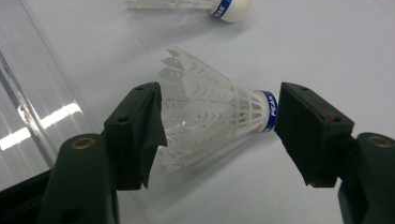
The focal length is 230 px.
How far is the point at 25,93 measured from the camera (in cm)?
14.9

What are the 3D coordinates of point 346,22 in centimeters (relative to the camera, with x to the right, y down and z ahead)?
(11.7, -7.0, 17.8)

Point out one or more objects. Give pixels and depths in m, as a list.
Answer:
- white shuttlecock (206, 114): 0.113 m

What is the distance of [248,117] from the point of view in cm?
12.4

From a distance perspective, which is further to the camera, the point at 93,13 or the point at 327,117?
the point at 93,13

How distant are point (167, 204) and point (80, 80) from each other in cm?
9.7

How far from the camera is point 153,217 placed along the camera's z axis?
0.461 feet

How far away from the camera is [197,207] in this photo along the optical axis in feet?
0.471

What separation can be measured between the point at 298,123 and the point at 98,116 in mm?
118

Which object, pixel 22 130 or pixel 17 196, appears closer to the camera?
pixel 17 196

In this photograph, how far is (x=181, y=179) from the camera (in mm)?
146

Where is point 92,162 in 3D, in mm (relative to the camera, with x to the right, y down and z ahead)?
(-29, 14, 66)

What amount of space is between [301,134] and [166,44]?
0.364 feet

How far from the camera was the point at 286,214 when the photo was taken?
0.147 meters

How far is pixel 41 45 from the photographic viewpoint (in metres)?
0.156

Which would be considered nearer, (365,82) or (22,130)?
(22,130)

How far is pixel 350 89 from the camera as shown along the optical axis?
16.7 centimetres

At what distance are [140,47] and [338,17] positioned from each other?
0.505 feet
